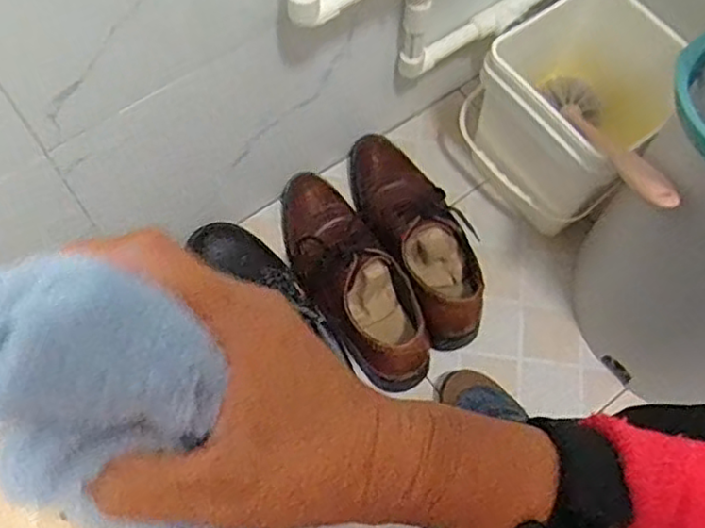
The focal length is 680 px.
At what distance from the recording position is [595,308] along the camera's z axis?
77.3 centimetres

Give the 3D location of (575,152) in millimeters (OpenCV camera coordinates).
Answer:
(226, -114, 693)

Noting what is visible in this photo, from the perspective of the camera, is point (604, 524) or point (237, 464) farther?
point (604, 524)

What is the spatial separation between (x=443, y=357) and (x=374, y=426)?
1.926 ft

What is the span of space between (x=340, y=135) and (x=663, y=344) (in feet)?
1.485

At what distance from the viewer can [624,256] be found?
27.70 inches

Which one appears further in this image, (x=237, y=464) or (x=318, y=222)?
(x=318, y=222)

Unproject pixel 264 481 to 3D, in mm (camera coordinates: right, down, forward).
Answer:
(-26, 65, 205)

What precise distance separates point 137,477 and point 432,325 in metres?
0.564

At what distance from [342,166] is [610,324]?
0.386 meters

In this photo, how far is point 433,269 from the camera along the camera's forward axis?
770mm

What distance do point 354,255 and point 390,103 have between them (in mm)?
231

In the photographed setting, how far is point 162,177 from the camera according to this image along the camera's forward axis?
77.0 centimetres

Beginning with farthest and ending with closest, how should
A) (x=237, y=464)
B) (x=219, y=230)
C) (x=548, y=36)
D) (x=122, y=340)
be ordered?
(x=548, y=36), (x=219, y=230), (x=237, y=464), (x=122, y=340)

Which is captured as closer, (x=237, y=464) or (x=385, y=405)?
(x=237, y=464)

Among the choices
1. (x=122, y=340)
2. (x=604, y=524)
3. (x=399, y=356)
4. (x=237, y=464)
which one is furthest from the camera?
(x=399, y=356)

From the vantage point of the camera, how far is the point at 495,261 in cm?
84.4

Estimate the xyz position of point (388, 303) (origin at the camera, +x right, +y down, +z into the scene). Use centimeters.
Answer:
(4.0, 4.4, 75.7)

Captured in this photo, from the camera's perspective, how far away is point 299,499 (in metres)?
0.212

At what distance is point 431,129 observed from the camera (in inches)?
35.84

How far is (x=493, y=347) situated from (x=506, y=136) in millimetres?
244

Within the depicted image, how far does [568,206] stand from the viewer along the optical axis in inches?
29.95

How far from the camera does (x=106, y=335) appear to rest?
165mm
